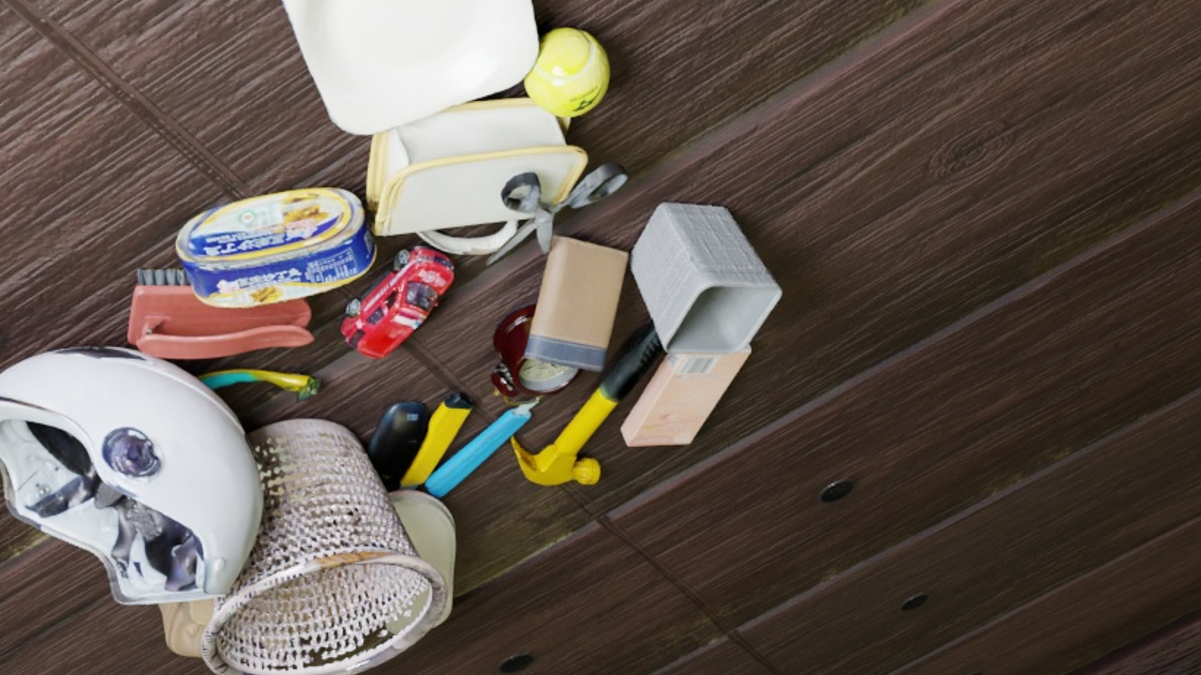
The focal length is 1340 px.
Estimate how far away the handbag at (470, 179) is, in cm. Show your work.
Edge pixels: (372, 228), (587, 153)
Actual size parallel to the image plane: about 18.3 cm
Size in the image = sqrt((587 - 372)^2 + (228 - 153)^2) = 228 px
Distance from the camera = focal length * actual size / size in the image = 1340 * 18.3 / 228 = 107.6 cm
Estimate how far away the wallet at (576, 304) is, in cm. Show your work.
Edge pixels: (590, 242), (561, 365)
Actual size parallel to the image plane: about 11.4 cm
Size in the image = sqrt((590 - 561)^2 + (365 - 242)^2) = 126 px
Distance from the camera = focal length * actual size / size in the image = 1340 * 11.4 / 126 = 121.2 cm
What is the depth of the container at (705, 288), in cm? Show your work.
Edge pixels: (703, 204), (703, 353)
Actual size parallel to the image plane: about 13.4 cm
Size in the image = 353 - 204 = 149 px
Distance from the camera = focal length * actual size / size in the image = 1340 * 13.4 / 149 = 120.5 cm
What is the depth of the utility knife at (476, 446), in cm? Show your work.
Edge pixels: (428, 493), (535, 401)
Actual size parallel to the image plane: about 14.8 cm
Size in the image = sqrt((535 - 428)^2 + (493 - 401)^2) = 141 px
Distance from the camera = focal length * actual size / size in the image = 1340 * 14.8 / 141 = 140.7 cm
